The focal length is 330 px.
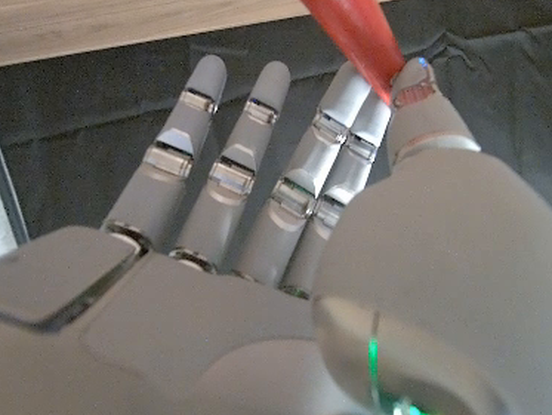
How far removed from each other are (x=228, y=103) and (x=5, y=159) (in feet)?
1.308

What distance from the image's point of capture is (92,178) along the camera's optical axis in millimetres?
578

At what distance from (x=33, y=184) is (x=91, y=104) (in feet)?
0.558

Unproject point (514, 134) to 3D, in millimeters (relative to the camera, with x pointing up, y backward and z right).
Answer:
(113, -533, 398)

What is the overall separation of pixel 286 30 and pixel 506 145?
1.333ft

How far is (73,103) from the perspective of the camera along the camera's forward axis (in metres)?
0.554

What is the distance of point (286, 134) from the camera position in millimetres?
547

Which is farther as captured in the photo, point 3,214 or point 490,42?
point 3,214

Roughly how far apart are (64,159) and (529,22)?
2.606 feet

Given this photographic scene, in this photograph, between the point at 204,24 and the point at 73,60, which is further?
the point at 73,60

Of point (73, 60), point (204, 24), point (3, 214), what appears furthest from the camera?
point (3, 214)

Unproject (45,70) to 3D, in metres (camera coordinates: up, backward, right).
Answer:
(0.208, -0.545, -0.377)

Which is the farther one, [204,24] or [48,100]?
[48,100]

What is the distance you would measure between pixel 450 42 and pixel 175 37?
44.1 cm

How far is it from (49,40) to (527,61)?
0.719 m

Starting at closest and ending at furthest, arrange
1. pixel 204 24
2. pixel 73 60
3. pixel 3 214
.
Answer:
1. pixel 204 24
2. pixel 73 60
3. pixel 3 214

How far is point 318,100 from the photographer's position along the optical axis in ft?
1.754

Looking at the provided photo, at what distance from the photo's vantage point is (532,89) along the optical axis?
0.520m

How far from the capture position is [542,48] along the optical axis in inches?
20.08

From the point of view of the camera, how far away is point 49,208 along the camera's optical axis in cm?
59.3

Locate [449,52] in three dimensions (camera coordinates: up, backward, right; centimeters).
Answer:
(23.0, -51.4, 27.9)

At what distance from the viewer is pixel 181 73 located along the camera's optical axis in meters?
0.538

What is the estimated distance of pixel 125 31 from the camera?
46.7 cm
